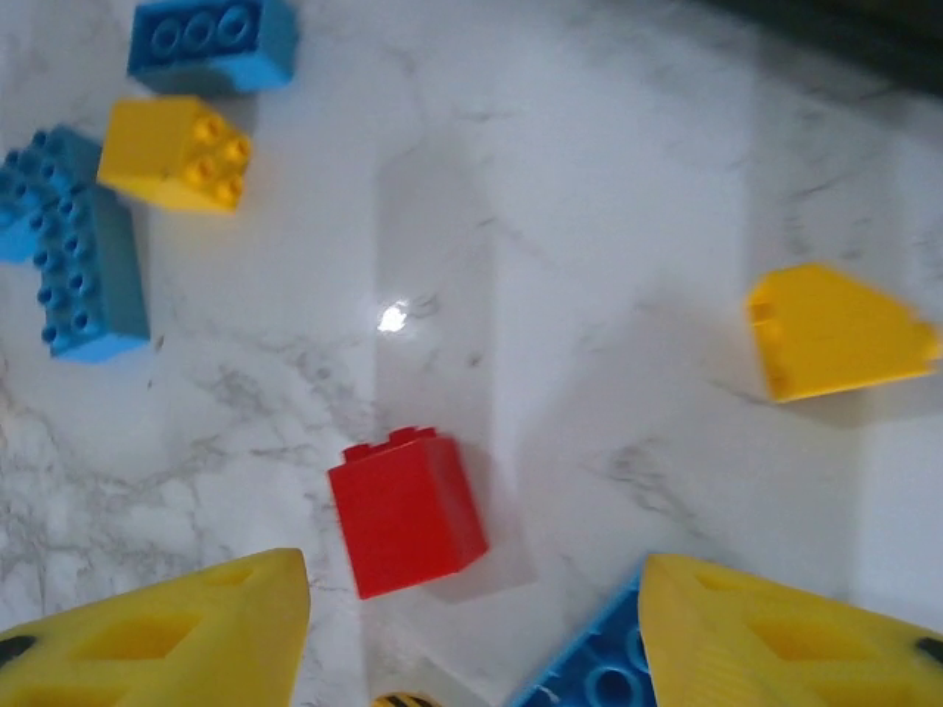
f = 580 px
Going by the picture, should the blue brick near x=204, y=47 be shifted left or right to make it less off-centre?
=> right
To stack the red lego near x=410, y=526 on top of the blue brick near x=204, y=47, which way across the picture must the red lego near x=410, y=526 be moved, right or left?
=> left
